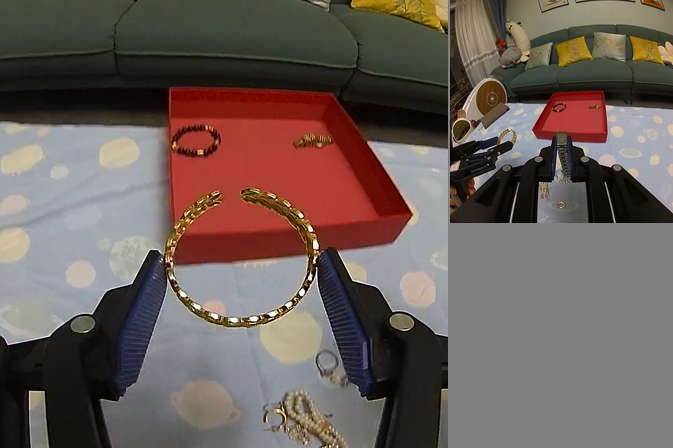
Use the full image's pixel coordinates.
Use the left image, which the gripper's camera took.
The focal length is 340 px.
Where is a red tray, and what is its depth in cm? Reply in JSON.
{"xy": [374, 190], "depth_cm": 38.5}
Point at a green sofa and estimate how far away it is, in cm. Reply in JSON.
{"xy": [188, 36], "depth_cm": 84.1}
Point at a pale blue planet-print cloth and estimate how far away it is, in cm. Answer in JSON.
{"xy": [25, 244], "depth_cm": 28.1}
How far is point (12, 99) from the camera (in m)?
1.12
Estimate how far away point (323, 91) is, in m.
1.04
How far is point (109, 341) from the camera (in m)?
0.07
